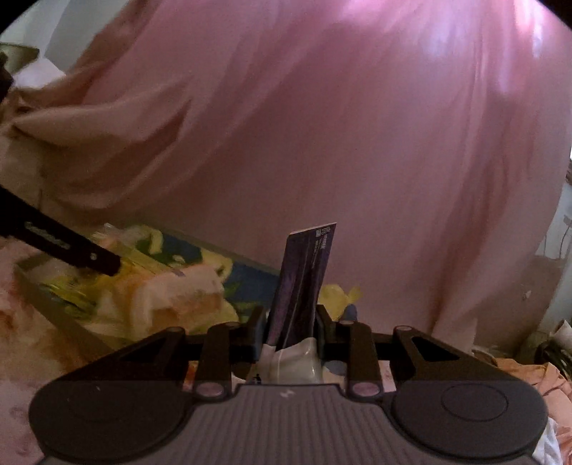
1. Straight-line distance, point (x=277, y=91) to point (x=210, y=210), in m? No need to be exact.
0.25 m
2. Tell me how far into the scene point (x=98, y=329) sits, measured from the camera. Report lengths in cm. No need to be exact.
15 cm
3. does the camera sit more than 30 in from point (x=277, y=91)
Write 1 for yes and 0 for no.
0
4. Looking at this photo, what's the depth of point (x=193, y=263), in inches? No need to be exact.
15 in
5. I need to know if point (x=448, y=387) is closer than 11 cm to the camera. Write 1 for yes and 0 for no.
1
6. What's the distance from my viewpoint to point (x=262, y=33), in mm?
305 mm
